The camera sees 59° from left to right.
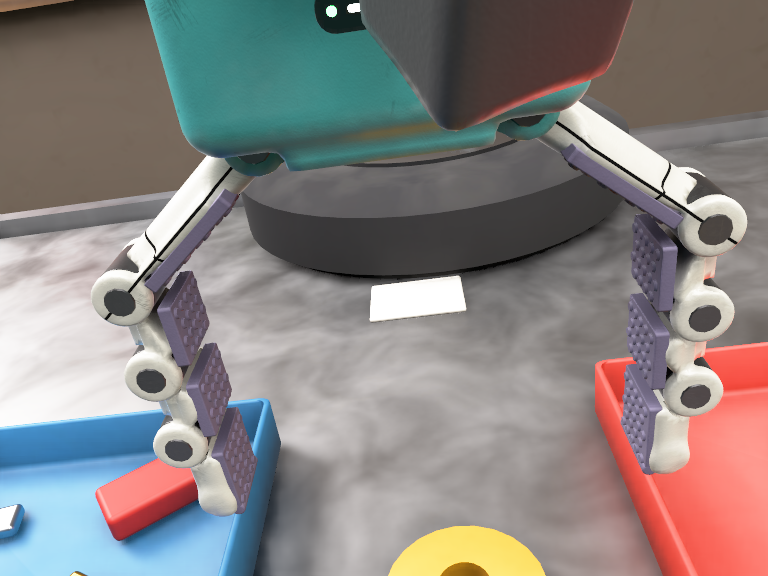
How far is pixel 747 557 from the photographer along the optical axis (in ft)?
0.79

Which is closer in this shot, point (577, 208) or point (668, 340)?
point (668, 340)

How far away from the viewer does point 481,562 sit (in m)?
0.24

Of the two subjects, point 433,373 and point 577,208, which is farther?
point 577,208

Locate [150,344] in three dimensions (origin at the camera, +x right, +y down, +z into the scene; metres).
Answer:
(-0.060, 0.015, 0.178)

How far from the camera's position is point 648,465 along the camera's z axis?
19.4 cm

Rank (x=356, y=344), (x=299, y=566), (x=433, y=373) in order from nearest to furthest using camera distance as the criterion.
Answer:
(x=299, y=566) → (x=433, y=373) → (x=356, y=344)

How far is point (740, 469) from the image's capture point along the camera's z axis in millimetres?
276

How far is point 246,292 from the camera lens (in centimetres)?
48.7

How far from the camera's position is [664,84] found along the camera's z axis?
1409 millimetres

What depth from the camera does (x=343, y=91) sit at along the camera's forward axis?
0.430 ft

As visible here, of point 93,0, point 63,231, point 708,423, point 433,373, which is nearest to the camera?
point 708,423

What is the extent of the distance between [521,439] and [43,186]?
149.7 cm

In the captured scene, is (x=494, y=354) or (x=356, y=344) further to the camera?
(x=356, y=344)

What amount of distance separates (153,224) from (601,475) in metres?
0.21

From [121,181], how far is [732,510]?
1.49 meters

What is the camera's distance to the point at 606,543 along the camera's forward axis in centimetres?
25.8

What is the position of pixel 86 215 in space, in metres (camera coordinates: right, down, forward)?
(-0.284, -0.069, 0.654)

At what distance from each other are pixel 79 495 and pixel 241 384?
10.0 centimetres

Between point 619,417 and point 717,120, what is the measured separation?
443 millimetres

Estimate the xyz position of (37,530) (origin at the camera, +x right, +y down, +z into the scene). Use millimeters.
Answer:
(-153, 107, 303)

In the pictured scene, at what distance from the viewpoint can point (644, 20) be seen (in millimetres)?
1351

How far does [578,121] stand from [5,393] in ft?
1.28
